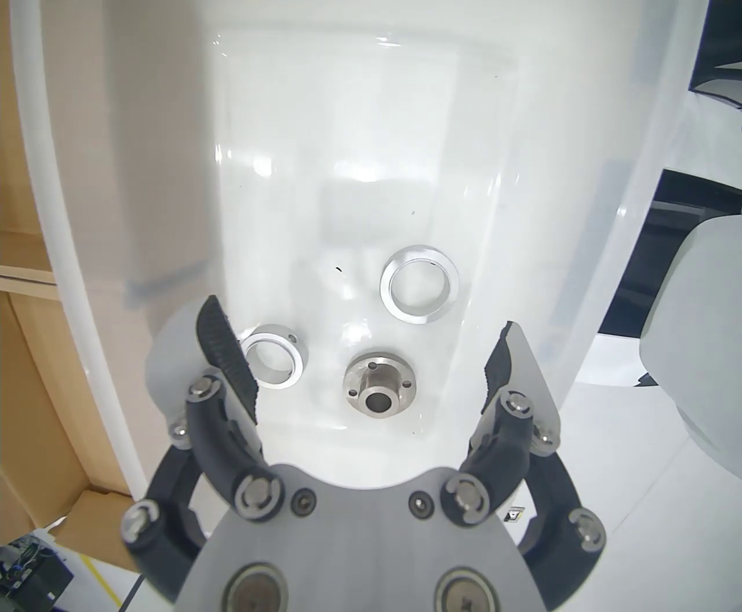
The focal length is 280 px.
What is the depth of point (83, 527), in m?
0.28
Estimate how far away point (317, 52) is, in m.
0.14
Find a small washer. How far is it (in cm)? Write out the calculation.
Location: (276, 334)
Edge pixels: (255, 328), (295, 382)
Apparent size = √((295 - 255)² + (382 - 328)²) = 67 px
Physical size ≈ 5.0 cm
Depth = focal length × physical size / apparent size = 280 × 5.0 / 67 = 20.9 cm
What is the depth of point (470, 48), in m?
0.14
